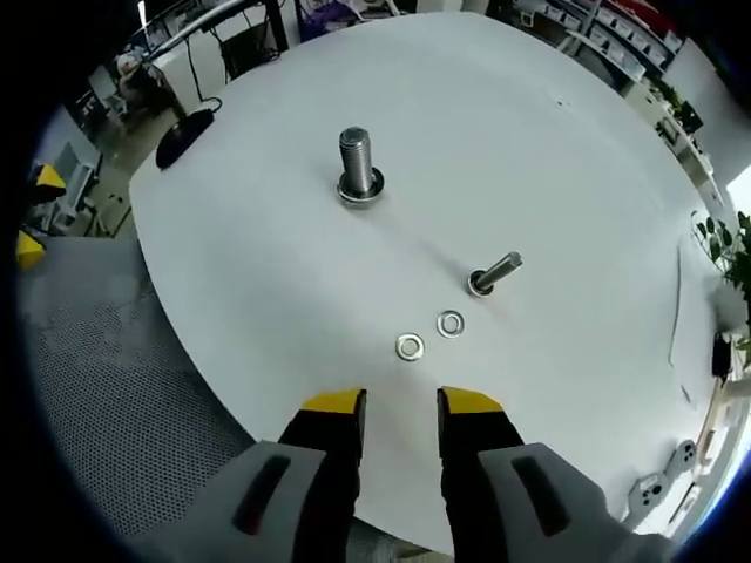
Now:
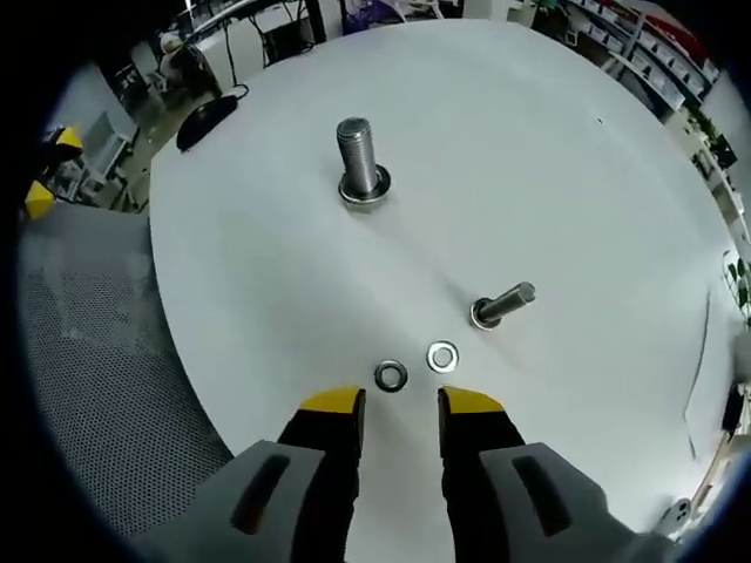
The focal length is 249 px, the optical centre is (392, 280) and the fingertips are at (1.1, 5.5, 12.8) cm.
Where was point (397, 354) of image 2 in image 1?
[410, 328]
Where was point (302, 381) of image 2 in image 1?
[314, 371]
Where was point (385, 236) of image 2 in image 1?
[382, 227]
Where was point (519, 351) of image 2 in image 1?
[512, 311]
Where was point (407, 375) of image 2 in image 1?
[422, 345]
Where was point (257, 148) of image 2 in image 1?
[243, 159]
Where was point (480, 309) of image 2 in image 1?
[476, 280]
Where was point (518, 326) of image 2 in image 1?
[508, 291]
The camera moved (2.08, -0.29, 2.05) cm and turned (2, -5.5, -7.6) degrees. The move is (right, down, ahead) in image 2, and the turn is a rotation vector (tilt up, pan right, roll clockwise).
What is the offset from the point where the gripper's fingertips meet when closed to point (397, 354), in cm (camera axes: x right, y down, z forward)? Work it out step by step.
Same point in image 1: (410, 328)
Lens distortion: small
Without the rotation = (410, 328) rotated by (-2, 5.5, 7.6) degrees = (427, 341)
Parallax in x = 427 - 397 = 30 px
Pixels from centre = 427 - 392 = 35 px
Depth = (focal length × move right - pixels from centre × move ahead) / parallax = (249 × 2.08 - 35 × 2.05) / 30 = (517.92 - 71.75) / 30 = 446.17 / 30 = 14.9 cm
Right of the camera ≈ 0.3 cm
Down from the camera ≈ 4.6 cm
From the fingertips = (right, down, depth) - fingertips = (0.3, 4.6, 14.9) - (1.1, 5.5, 12.8) = (-0.8, -0.9, 2.1) cm
Would closing now pinch that exact spot? no
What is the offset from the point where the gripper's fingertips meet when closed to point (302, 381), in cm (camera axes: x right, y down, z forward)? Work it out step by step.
Same point in image 1: (314, 371)
Lens distortion: too large to triangulate
Depth by eye ≈ 13.8 cm
Right of the camera ≈ -5.6 cm
Down from the camera ≈ 6.3 cm
From the fingertips = (right, down, depth) - fingertips = (-5.6, 6.3, 13.8) - (1.1, 5.5, 12.8) = (-6.7, 0.8, 1.0) cm
Would closing now pinch that exact spot? no
